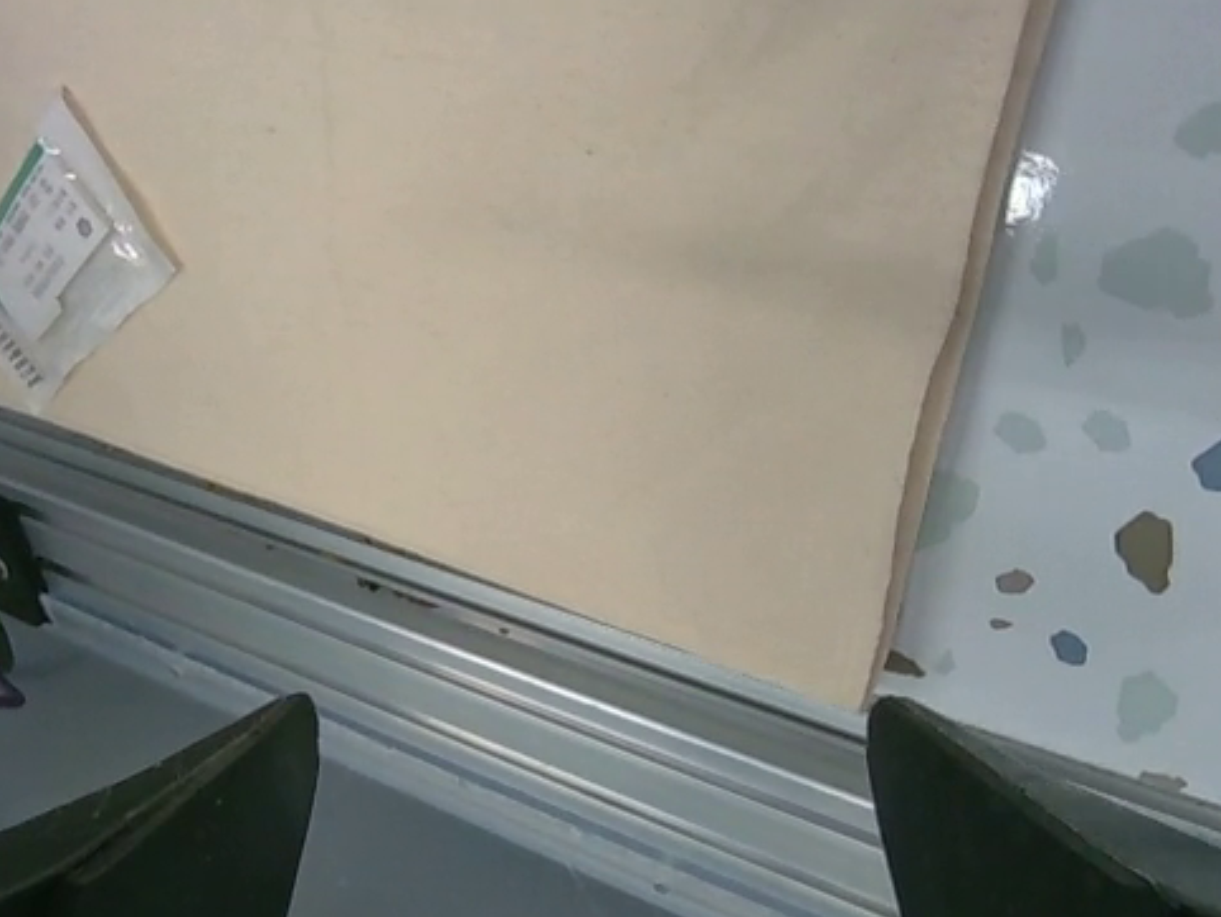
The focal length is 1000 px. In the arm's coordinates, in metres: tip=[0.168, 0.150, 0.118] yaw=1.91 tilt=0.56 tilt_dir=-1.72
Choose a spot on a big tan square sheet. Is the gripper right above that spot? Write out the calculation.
Big tan square sheet: at (566, 292)
Where the gripper would land: (820, 441)
Error right in the picture ≈ -0.066 m
Error up in the picture ≈ 0.022 m
Picture right, in the arm's axes = (cos(yaw), sin(yaw)) = (cos(1.91), sin(1.91)) = (-0.333, 0.943)
Picture up, in the arm's axes = (-sin(yaw), cos(yaw)) = (-0.943, -0.333)
Move = error right × picture right + error up × picture up = -0.066 × (-0.333, 0.943) + 0.022 × (-0.943, -0.333) = (0.001, -0.070) m
Target = tip + move = (0.168, 0.150) + (0.001, -0.070) = (0.169, 0.080) m
Length of the move = √(0.001² + (-0.070)²) = 0.070 m
Lined up (within 0.02 m)? 0.070 ≥ 0.02, so no
